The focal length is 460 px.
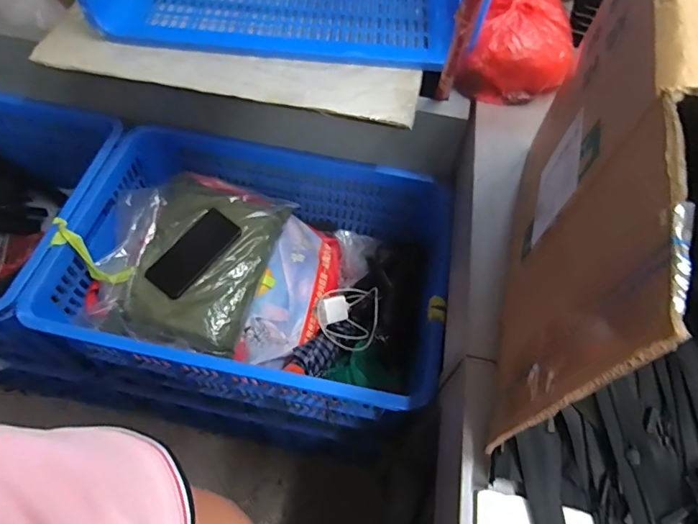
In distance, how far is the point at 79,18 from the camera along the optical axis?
732 mm

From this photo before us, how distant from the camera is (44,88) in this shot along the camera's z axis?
0.878m

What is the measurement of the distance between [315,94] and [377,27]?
0.194 m

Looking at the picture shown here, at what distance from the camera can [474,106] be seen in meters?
0.713

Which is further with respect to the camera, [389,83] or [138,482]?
[389,83]

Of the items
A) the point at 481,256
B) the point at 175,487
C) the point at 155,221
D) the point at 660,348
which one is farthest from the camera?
the point at 155,221

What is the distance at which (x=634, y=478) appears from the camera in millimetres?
416

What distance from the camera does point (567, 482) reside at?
43.1 centimetres

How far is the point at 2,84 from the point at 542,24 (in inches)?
38.90

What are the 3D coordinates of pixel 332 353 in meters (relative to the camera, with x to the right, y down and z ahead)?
(-0.029, 0.159, 0.812)

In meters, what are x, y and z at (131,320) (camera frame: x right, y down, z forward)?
(-0.362, 0.097, 0.770)

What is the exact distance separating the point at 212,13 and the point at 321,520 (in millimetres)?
1020

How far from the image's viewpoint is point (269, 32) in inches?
29.78

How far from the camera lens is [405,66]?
0.731 m

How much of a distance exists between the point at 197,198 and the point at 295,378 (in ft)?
1.326

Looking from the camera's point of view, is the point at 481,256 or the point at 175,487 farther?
the point at 481,256

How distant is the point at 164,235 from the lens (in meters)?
0.823

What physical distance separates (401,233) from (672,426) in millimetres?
572

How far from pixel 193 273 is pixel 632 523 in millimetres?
687

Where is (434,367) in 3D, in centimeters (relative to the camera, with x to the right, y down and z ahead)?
(11.7, 14.3, 63.0)

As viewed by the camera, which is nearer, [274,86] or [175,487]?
[175,487]

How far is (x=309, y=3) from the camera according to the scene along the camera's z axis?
0.785 metres

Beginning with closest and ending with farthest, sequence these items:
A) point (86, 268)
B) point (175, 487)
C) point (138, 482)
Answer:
point (138, 482) → point (175, 487) → point (86, 268)
